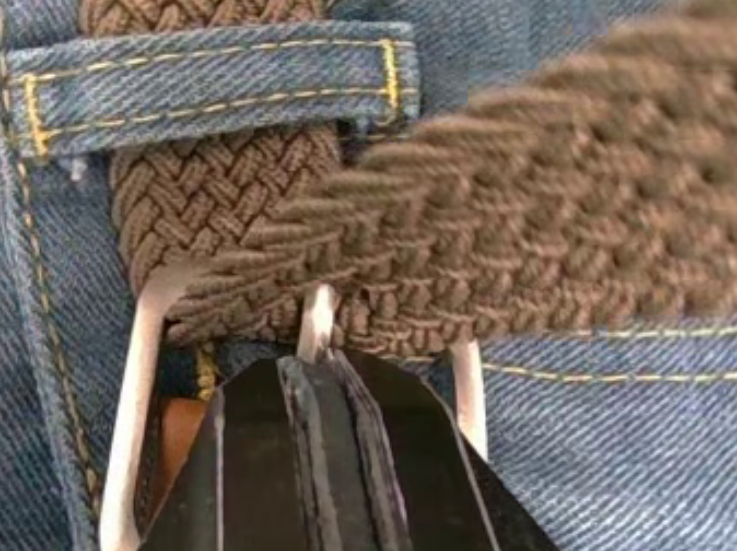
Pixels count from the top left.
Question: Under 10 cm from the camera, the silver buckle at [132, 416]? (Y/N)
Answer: Y

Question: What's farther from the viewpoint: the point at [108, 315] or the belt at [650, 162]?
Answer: the point at [108, 315]

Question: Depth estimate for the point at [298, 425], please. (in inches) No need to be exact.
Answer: Roughly 3 in.

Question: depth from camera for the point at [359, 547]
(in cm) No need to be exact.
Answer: I'd estimate 6 cm.

